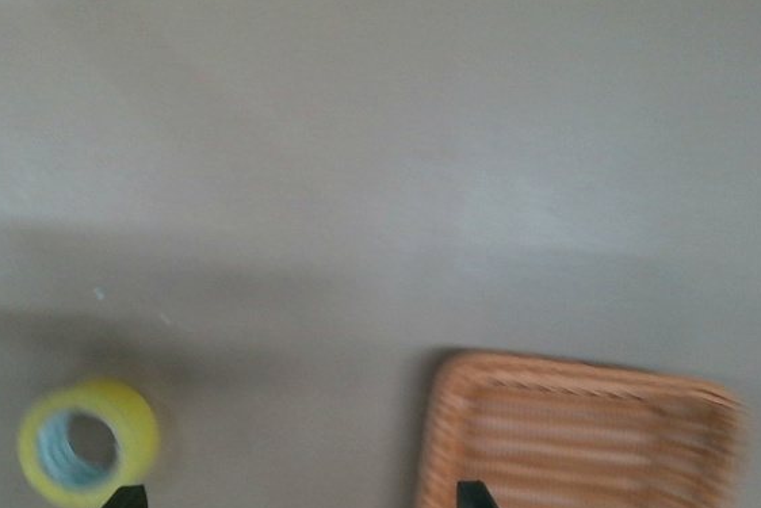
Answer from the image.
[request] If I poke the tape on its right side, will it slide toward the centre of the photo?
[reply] no
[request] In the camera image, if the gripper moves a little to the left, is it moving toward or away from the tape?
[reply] toward
